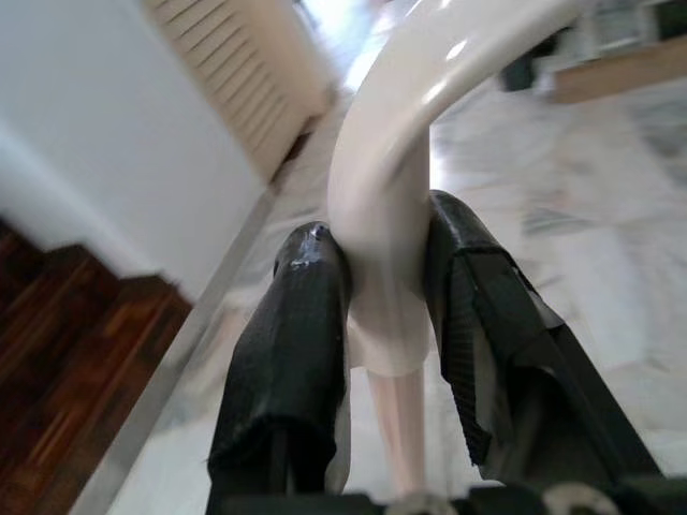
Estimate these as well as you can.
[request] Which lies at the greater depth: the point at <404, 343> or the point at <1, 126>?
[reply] The point at <1, 126>.
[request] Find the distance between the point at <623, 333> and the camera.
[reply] 85.7 centimeters.
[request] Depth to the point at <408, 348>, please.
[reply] 11.2 centimeters.
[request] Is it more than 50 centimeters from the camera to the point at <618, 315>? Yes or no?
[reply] Yes.
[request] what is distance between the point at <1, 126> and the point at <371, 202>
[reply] 127.8 centimeters.
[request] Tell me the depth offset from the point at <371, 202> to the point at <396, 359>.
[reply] 4.0 centimeters.
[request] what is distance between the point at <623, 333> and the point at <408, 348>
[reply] 92.8 centimeters.
